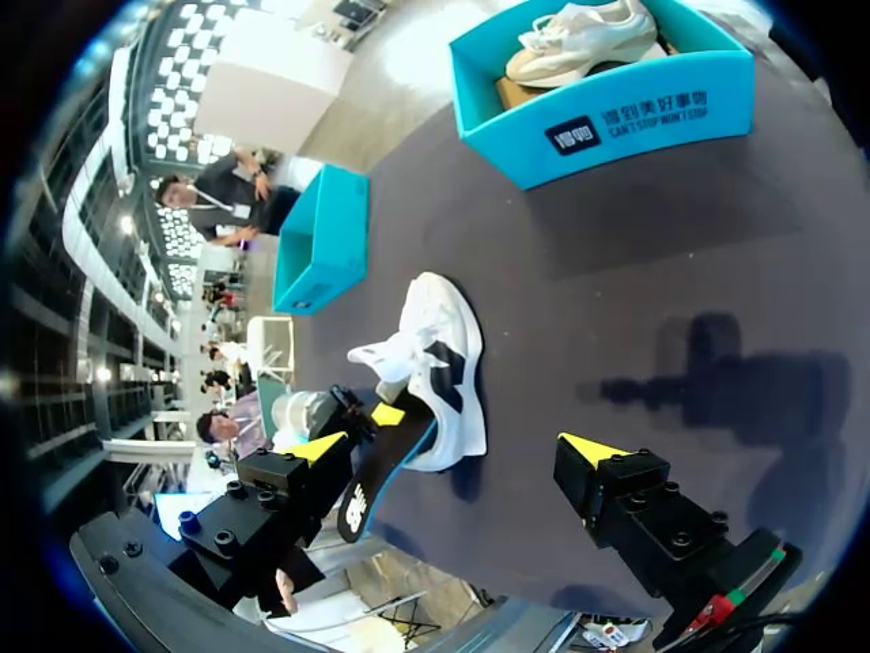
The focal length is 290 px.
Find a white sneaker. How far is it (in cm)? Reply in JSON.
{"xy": [430, 357], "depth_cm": 36.8}
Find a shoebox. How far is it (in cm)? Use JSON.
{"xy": [324, 230], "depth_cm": 55.4}
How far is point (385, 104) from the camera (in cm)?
236.0
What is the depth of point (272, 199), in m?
1.36
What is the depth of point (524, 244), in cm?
36.8
